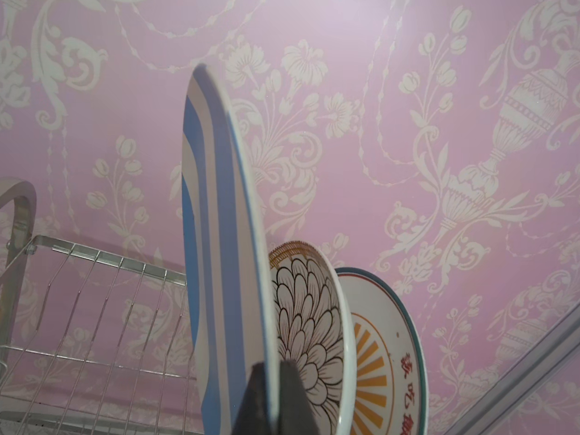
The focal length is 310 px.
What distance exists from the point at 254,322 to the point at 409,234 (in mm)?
402

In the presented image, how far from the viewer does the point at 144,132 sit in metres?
0.339

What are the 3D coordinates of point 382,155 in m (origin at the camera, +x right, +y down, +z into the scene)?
(0.115, -0.074, 0.396)

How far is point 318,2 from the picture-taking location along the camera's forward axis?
312 mm

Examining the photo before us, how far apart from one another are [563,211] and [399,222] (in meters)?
0.245

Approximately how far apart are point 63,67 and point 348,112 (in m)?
0.311

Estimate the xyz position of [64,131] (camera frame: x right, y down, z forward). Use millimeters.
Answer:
(-250, -89, 325)

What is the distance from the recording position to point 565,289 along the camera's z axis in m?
0.546

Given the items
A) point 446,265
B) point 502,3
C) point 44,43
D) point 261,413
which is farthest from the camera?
point 446,265

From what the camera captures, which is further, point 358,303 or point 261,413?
point 358,303

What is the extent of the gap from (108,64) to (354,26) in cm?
26.2

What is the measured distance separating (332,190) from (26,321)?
1.492ft

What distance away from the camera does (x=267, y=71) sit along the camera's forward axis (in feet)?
1.092

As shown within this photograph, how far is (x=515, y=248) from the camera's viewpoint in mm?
492

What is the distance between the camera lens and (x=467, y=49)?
355 millimetres

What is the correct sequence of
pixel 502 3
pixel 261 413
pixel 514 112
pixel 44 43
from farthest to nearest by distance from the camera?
pixel 514 112 → pixel 502 3 → pixel 44 43 → pixel 261 413

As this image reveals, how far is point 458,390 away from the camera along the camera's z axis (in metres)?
0.630

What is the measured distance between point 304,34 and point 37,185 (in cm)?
34.5

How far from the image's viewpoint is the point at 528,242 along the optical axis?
1.610 feet

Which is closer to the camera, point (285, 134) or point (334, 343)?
point (334, 343)

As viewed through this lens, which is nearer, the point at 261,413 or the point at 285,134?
the point at 261,413

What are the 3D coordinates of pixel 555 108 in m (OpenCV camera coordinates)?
(0.330, -0.128, 0.402)

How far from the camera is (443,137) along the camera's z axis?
1.304 feet
